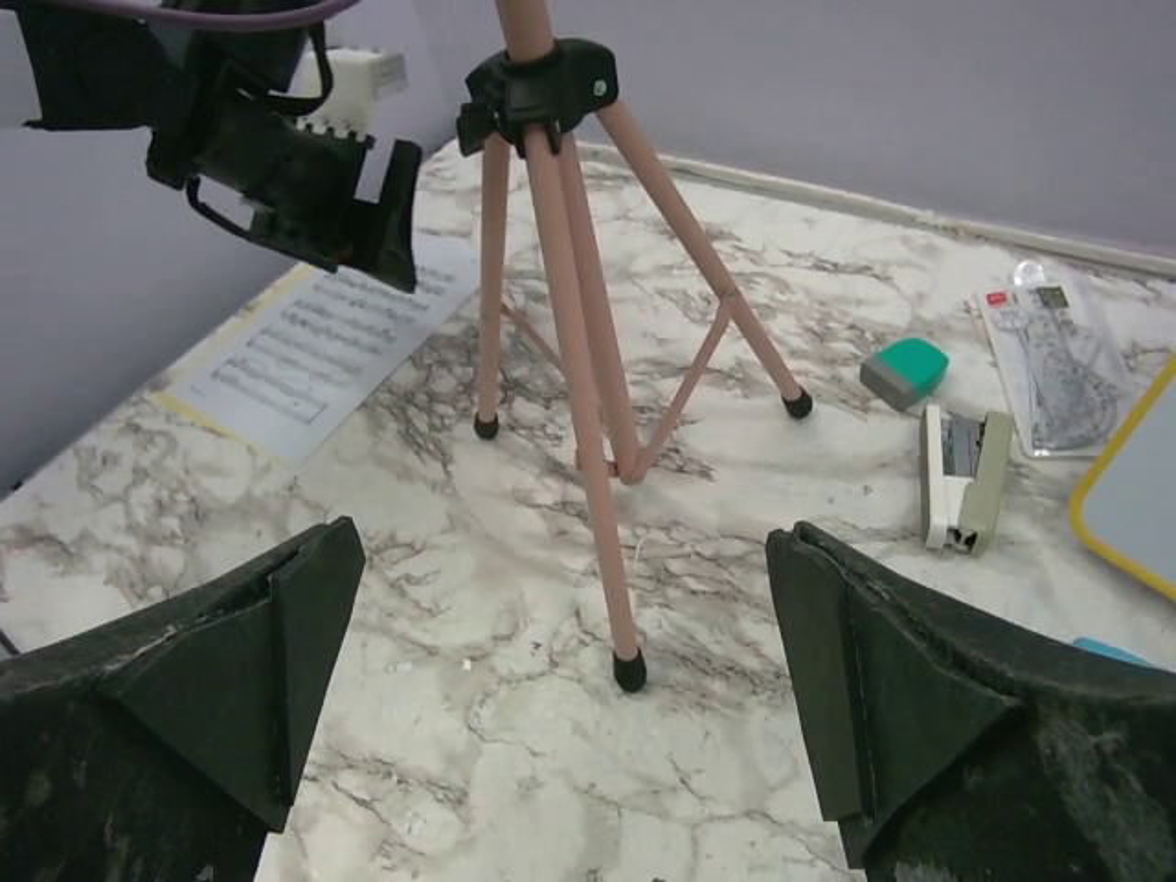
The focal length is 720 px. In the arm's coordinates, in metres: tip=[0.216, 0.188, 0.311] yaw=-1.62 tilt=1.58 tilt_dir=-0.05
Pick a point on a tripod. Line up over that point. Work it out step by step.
Tripod: at (533, 90)
Where the gripper would land: (687, 853)
Offset right in the picture ≈ -0.015 m
Offset up in the picture ≈ 0.208 m
Picture right, in the arm's axes = (cos(yaw), sin(yaw)) = (cos(-1.62), sin(-1.62)) = (-0.049, -0.999)
Picture up, in the arm's axes = (-sin(yaw), cos(yaw)) = (0.999, -0.049)
Move = offset right × picture right + offset up × picture up = -0.015 × (-0.049, -0.999) + 0.208 × (0.999, -0.049) = (0.209, 0.005) m
Goal = tip + move = (0.216, 0.188) + (0.209, 0.005) = (0.425, 0.193) m
Distance to move = √(0.209² + 0.005²) = 0.209 m
Lined up before moving (within 0.02 m)? 0.209 ≥ 0.02, so no
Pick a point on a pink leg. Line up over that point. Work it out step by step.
Pink leg: at (497, 160)
Where the gripper would land: (687, 853)
Offset right in the picture ≈ -0.042 m
Offset up in the picture ≈ 0.227 m
Picture right, in the arm's axes = (cos(yaw), sin(yaw)) = (cos(-1.62), sin(-1.62)) = (-0.049, -0.999)
Picture up, in the arm's axes = (-sin(yaw), cos(yaw)) = (0.999, -0.049)
Move = offset right × picture right + offset up × picture up = -0.042 × (-0.049, -0.999) + 0.227 × (0.999, -0.049) = (0.229, 0.031) m
Goal = tip + move = (0.216, 0.188) + (0.229, 0.031) = (0.445, 0.219) m
Distance to move = √(0.229² + 0.031²) = 0.231 m
Lined up before moving (within 0.02 m)? 0.231 ≥ 0.02, so no
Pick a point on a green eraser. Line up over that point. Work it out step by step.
Green eraser: at (908, 368)
Where the gripper would land: (687, 853)
Offset right in the picture ≈ 0.190 m
Offset up in the picture ≈ 0.299 m
Picture right, in the arm's axes = (cos(yaw), sin(yaw)) = (cos(-1.62), sin(-1.62)) = (-0.049, -0.999)
Picture up, in the arm's axes = (-sin(yaw), cos(yaw)) = (0.999, -0.049)
Move = offset right × picture right + offset up × picture up = 0.190 × (-0.049, -0.999) + 0.299 × (0.999, -0.049) = (0.289, -0.204) m
Goal = tip + move = (0.216, 0.188) + (0.289, -0.204) = (0.505, -0.016) m
Distance to move = √(0.289² + (-0.204)²) = 0.354 m
Lined up before moving (within 0.02 m)? 0.354 ≥ 0.02, so no
